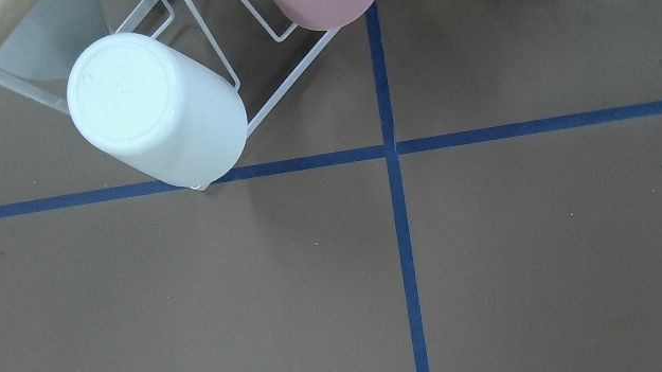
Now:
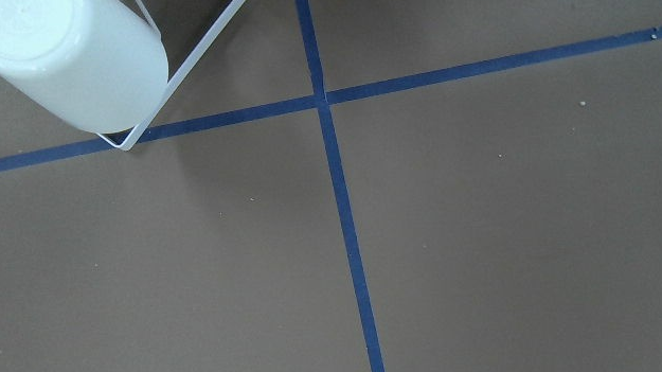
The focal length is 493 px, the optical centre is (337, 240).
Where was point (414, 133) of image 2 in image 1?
[483, 186]
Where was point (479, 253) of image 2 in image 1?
[542, 313]
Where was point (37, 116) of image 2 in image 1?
hidden
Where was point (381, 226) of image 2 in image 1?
[443, 278]
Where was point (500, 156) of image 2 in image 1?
[571, 214]
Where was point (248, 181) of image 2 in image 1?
[314, 226]
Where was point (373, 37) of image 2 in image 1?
[446, 89]
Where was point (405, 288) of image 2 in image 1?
[463, 342]
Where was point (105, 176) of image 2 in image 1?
[181, 213]
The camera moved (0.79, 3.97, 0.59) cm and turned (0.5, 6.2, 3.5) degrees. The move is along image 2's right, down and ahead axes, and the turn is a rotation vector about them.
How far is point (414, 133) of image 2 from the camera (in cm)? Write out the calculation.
Match in image 1: (483, 186)
Lens distortion: small
With the camera's turn undone = (483, 186) rotated by (-0.5, -6.2, -3.5) degrees = (423, 185)
Shift in y = 185 - 133 = 52 px
Pixels from centre = 185 - 240 = -55 px
Depth = (focal length * move down - pixels from centre * move ahead) / shift = (493 * 3.97 - (-55) * 0.59) / 52 = (1957.21 - (-32.45)) / 52 = 1989.66 / 52 = 38.3 cm
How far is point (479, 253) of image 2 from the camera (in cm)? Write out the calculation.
Match in image 1: (542, 313)
Lens distortion: small
With the camera's turn undone = (542, 313) rotated by (-0.5, -6.2, -3.5) degrees = (486, 304)
Shift in y = 304 - 253 = 51 px
Pixels from centre = 304 - 240 = 64 px
Depth = (focal length * move down - pixels from centre * move ahead) / shift = (493 * 3.97 - 64 * 0.59) / 51 = (1957.21 - 37.76) / 51 = 1919.45 / 51 = 37.6 cm
